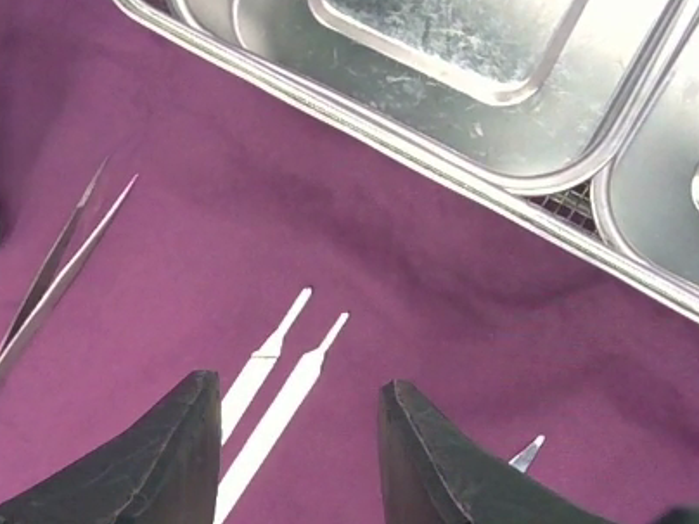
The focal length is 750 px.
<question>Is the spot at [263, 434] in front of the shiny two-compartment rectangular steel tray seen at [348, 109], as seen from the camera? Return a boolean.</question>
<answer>false</answer>
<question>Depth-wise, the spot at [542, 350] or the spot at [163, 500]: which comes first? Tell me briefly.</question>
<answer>The closer one is the spot at [163, 500].</answer>
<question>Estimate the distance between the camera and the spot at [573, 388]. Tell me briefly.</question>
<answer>Roughly 26.8cm from the viewpoint.</answer>
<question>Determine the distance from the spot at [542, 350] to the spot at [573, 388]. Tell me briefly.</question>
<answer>Around 1.7cm.</answer>
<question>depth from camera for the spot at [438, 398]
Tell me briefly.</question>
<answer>27.7cm or so.</answer>
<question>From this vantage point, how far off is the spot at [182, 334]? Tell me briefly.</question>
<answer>It's 29.6cm away.</answer>
